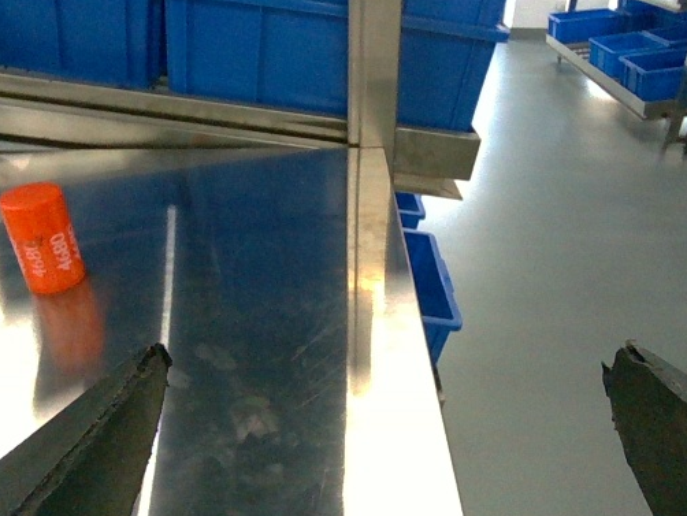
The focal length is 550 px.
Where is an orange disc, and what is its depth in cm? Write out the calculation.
Location: (34, 215)
Endpoints: (25, 185), (60, 290)
Apparent span = sqrt((60 - 25)**2 + (290 - 185)**2) = 111 px
Real span ~ 9.1 cm
Distance from the camera = focal length * real span / apparent span = 550 * 9.1 / 111 = 45.1 cm
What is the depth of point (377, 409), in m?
0.356
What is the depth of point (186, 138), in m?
0.770
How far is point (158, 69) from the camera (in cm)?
85.9
